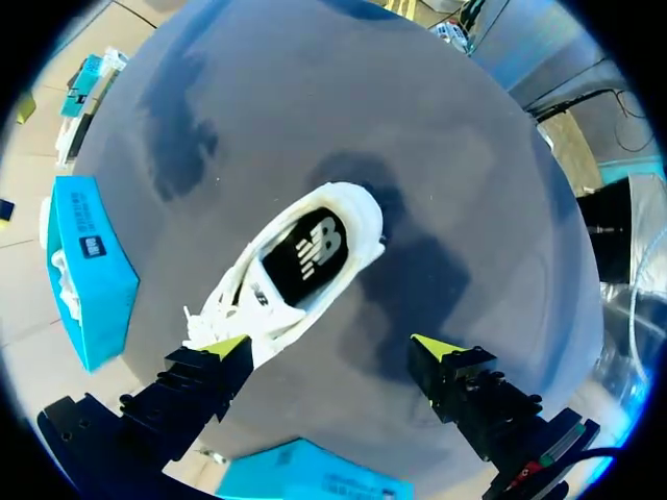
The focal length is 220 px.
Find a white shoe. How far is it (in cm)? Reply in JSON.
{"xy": [302, 260], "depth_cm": 20.4}
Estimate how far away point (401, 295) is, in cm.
24.2
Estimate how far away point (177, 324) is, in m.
0.286
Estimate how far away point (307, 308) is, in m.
0.157
